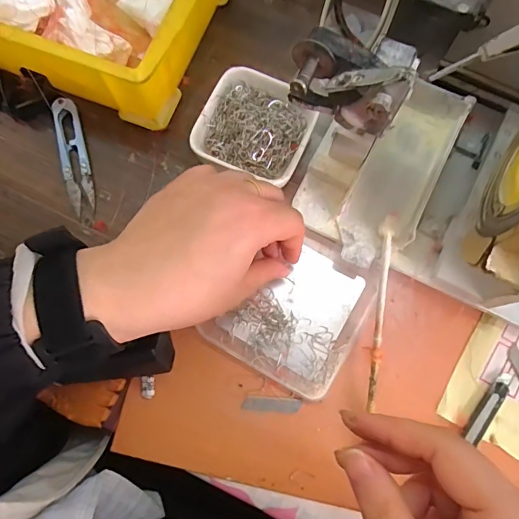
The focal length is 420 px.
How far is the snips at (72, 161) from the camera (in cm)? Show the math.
Edge pixels: (60, 96), (89, 226)
True size ~ 10.7 cm
Size in pixels = sqrt((89 - 60)**2 + (226 - 96)**2) = 133 px
Depth = focal length * true size / size in pixels = 420 * 10.7 / 133 = 33.8 cm
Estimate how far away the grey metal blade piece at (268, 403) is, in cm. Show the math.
Edge pixels: (242, 403), (301, 405)
True size ~ 4.1 cm
Size in pixels = sqrt((301 - 242)**2 + (405 - 403)**2) = 59 px
Depth = focal length * true size / size in pixels = 420 * 4.1 / 59 = 29.2 cm
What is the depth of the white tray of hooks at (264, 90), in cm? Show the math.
Edge pixels: (203, 106), (305, 148)
True size ~ 8.6 cm
Size in pixels = sqrt((305 - 203)**2 + (148 - 106)**2) = 110 px
Depth = focal length * true size / size in pixels = 420 * 8.6 / 110 = 32.8 cm
